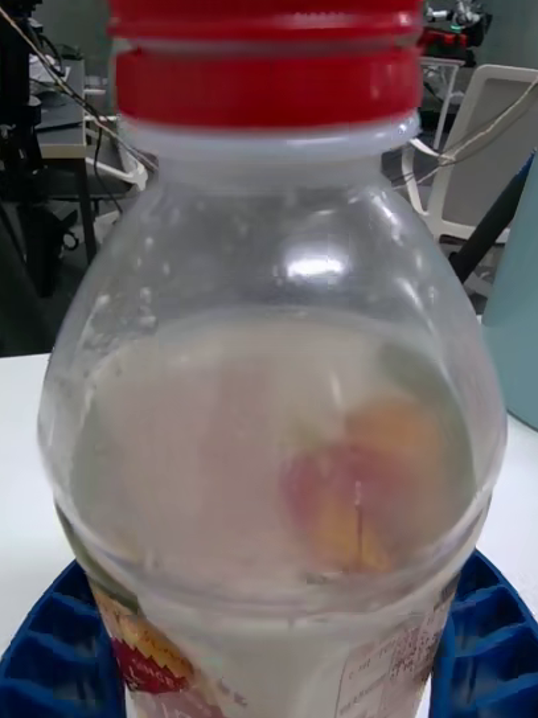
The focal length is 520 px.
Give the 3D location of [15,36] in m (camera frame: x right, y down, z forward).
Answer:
(-0.245, -0.312, 0.505)

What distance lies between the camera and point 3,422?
28.4cm

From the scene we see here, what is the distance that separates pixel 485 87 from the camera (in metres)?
1.577

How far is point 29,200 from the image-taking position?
2.026ft

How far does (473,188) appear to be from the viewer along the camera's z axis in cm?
180.2

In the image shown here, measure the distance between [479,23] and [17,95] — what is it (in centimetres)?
566.4

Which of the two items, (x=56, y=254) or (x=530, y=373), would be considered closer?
(x=530, y=373)

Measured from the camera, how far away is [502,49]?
6.050m

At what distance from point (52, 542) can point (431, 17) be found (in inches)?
246.44

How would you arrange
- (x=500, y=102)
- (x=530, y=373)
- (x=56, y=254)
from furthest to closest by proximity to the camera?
(x=500, y=102) → (x=56, y=254) → (x=530, y=373)

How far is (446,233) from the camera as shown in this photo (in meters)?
1.884

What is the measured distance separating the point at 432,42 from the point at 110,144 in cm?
343.8

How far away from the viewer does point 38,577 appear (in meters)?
0.211

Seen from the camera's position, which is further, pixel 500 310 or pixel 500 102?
pixel 500 102

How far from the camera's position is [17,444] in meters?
0.271

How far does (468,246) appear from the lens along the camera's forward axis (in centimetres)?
86.5

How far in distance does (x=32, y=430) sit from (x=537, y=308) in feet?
0.927

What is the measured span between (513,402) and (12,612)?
0.918ft

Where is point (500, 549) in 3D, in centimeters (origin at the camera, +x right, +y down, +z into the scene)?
(10.6, 8.7, 23.2)

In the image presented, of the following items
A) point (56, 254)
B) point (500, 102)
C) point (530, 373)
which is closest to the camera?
point (530, 373)

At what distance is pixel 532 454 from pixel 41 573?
0.256m

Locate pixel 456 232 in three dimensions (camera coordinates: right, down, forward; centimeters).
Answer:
(69.0, -46.6, 188.4)
